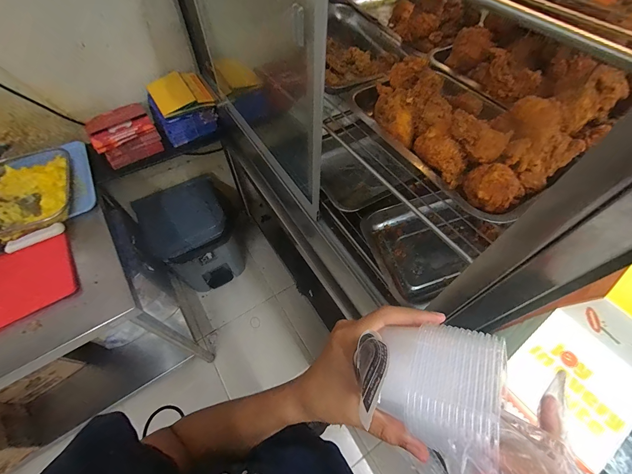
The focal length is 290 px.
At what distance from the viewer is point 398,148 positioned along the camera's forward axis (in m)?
0.41

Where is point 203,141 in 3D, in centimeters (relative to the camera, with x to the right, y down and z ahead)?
(-39.4, -33.4, 100.5)

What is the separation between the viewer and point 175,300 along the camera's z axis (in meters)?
1.21

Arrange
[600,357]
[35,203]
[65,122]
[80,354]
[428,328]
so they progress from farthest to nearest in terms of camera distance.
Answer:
1. [80,354]
2. [65,122]
3. [35,203]
4. [600,357]
5. [428,328]

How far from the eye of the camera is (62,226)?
73.4cm

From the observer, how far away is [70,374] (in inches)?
42.18

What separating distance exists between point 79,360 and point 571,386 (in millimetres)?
1412

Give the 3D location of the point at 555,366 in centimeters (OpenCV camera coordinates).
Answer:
(25.1, 13.6, 30.2)

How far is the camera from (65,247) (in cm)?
72.6

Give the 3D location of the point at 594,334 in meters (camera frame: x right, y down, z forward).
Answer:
(0.298, 0.105, 0.308)

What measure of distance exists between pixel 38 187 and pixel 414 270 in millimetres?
978

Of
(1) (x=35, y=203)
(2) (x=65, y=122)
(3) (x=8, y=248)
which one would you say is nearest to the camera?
(3) (x=8, y=248)

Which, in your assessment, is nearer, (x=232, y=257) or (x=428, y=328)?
(x=428, y=328)

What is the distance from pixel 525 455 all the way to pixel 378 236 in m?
0.41

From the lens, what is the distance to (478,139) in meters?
0.34

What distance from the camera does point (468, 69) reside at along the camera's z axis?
0.48m

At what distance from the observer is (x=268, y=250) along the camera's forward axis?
153.8 cm

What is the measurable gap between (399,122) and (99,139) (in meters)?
0.84

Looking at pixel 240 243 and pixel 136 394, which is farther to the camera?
pixel 240 243

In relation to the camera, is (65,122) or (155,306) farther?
(155,306)

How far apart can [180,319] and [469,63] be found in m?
1.31

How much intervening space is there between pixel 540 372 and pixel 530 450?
7.39 inches

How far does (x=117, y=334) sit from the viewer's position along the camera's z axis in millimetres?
1051
